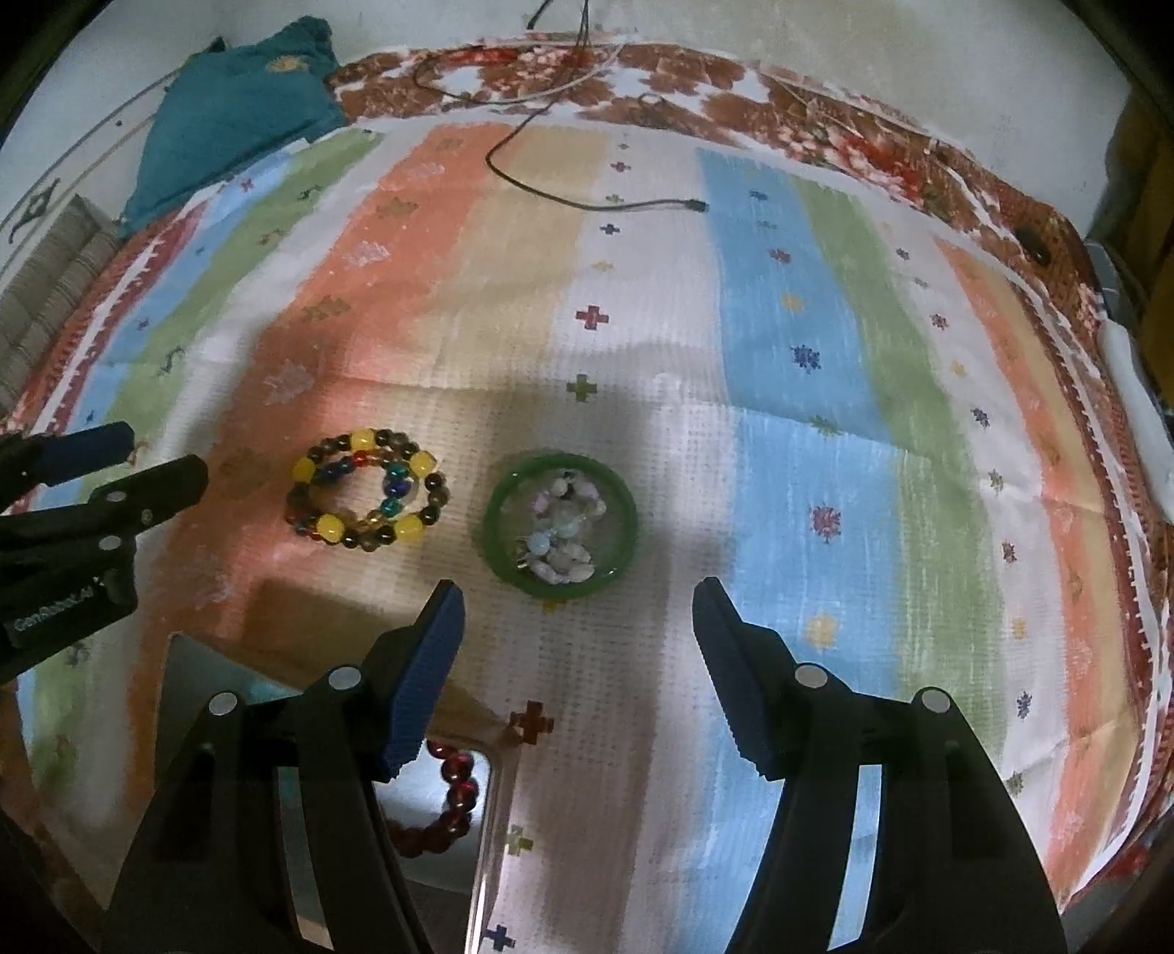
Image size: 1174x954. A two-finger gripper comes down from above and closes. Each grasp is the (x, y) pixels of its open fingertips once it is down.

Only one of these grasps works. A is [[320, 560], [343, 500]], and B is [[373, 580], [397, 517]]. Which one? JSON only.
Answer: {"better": "A", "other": "misses"}

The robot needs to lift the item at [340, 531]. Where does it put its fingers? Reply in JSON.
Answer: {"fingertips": [[318, 561], [344, 500]]}

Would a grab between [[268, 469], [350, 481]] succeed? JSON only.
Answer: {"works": true}

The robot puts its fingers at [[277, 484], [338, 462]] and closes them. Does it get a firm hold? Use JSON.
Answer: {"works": true}

